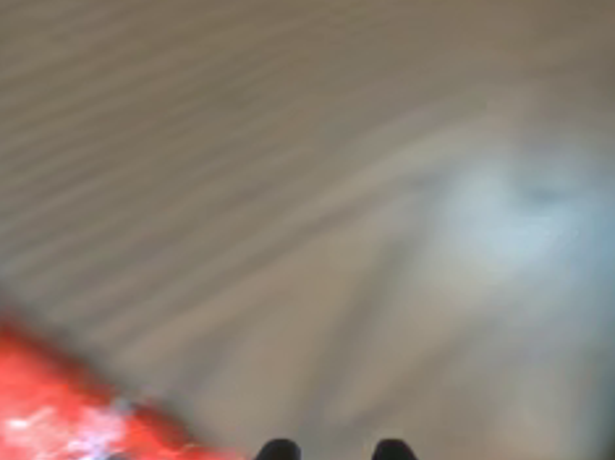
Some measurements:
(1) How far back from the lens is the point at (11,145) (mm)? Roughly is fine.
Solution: 181
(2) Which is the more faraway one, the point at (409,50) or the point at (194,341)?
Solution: point at (409,50)
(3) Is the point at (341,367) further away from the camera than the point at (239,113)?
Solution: yes
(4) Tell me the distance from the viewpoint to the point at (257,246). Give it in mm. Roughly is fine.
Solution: 233
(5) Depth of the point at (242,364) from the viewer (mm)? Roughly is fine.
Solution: 232
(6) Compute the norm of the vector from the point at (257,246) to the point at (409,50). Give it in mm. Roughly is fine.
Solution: 89
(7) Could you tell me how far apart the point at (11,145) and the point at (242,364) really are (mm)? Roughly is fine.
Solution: 87
